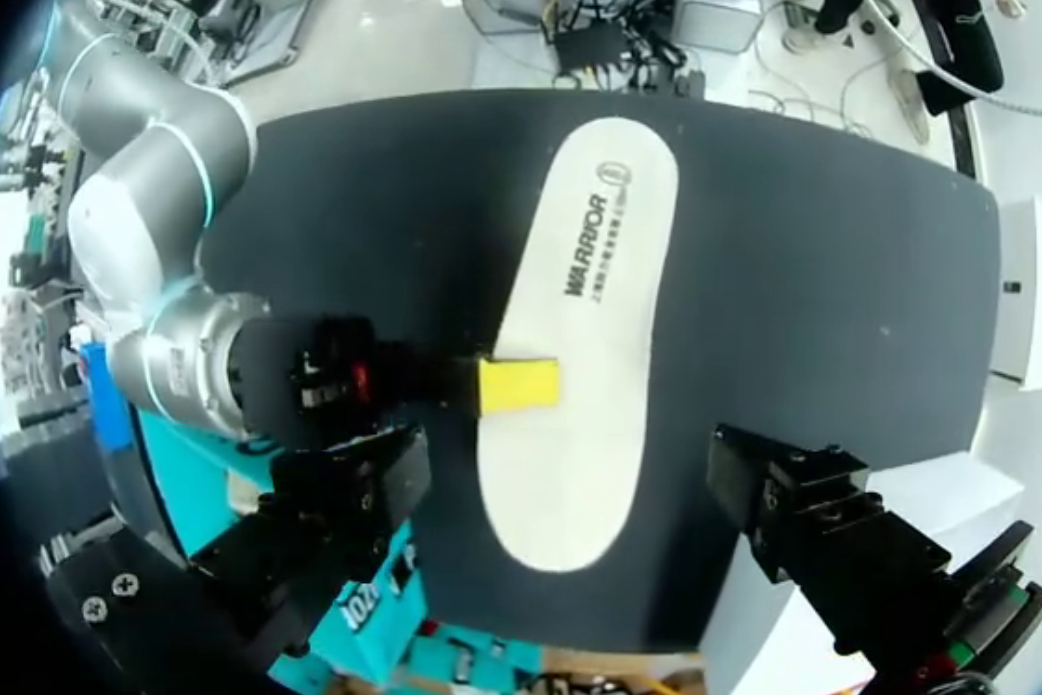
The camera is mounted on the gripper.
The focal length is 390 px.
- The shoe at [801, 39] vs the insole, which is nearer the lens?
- The insole is nearer the lens.
